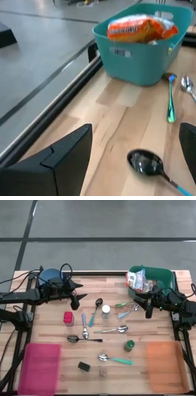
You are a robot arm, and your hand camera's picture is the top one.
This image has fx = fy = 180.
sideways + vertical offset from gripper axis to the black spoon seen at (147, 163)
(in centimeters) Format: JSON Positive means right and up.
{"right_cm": 3.1, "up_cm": -13.1}
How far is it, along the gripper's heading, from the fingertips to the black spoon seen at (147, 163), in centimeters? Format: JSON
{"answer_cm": 12.8}
